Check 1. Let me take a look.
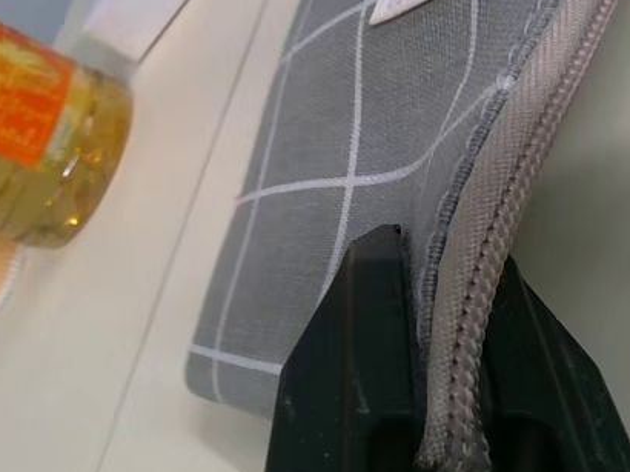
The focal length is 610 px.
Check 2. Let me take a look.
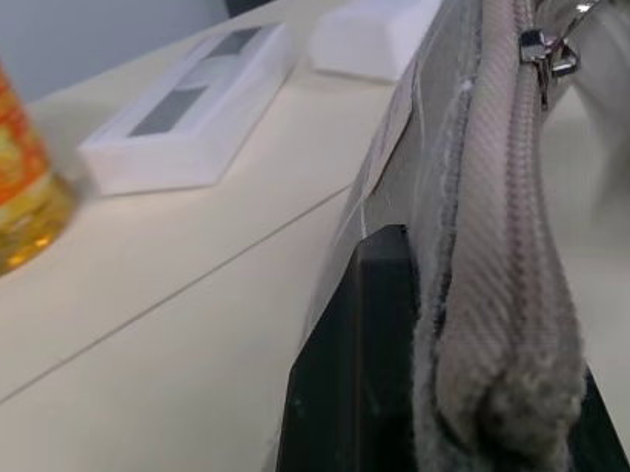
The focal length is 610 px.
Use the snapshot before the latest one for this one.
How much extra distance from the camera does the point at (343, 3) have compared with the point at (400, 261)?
Approximately 0.068 meters

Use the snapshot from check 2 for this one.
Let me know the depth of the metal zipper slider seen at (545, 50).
Approximately 0.079 meters

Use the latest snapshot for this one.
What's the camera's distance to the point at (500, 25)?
Approximately 0.082 meters

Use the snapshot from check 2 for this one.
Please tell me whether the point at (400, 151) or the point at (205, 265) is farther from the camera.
The point at (205, 265)

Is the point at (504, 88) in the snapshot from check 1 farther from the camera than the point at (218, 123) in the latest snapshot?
Nope

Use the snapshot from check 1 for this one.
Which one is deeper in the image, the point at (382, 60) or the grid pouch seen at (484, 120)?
The point at (382, 60)

